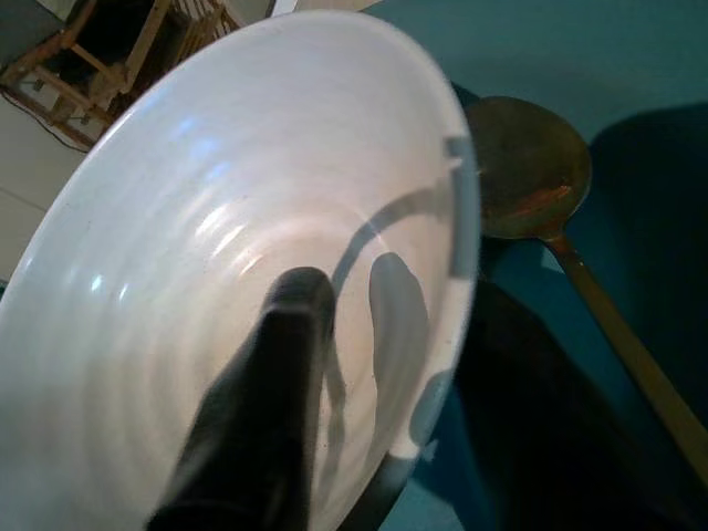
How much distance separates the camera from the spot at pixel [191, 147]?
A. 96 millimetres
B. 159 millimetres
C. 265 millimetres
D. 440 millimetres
B. 159 millimetres
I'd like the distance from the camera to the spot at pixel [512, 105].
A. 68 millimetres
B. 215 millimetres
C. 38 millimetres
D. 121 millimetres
D. 121 millimetres
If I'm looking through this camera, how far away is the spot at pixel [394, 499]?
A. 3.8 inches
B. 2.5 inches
B. 2.5 inches
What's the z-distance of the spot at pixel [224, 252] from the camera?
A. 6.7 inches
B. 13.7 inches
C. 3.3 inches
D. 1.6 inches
A. 6.7 inches
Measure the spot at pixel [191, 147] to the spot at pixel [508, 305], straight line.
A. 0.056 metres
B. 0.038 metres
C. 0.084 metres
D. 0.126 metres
D. 0.126 metres
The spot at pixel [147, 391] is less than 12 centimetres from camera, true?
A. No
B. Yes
A. No
